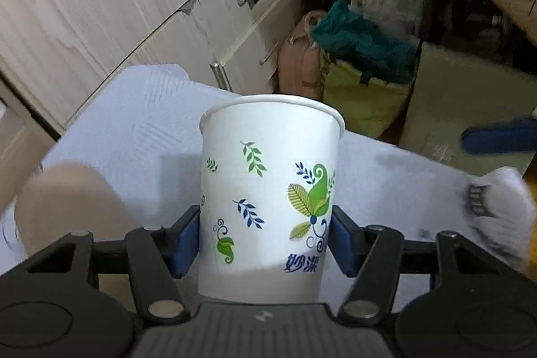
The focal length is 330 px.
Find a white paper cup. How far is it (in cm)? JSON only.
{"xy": [268, 164], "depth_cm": 11.9}
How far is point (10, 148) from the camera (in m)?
0.434
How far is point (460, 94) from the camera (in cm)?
66.3
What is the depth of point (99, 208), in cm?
16.3
